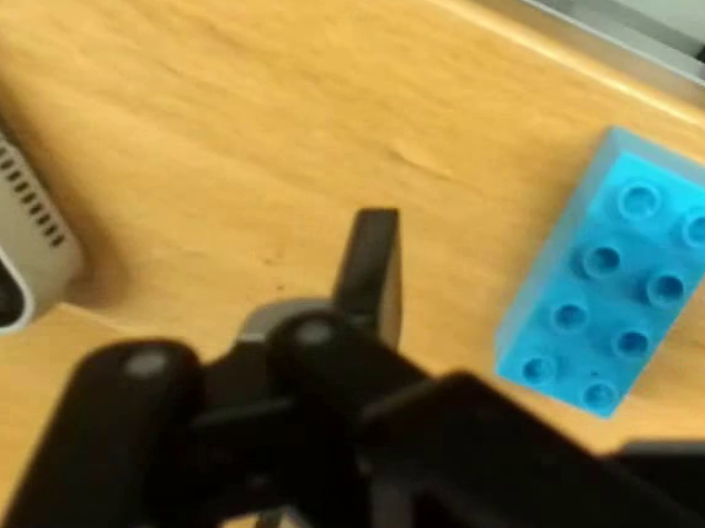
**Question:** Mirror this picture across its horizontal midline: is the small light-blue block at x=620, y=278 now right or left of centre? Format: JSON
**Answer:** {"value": "right"}

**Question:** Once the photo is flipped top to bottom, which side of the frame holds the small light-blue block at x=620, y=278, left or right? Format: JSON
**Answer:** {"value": "right"}

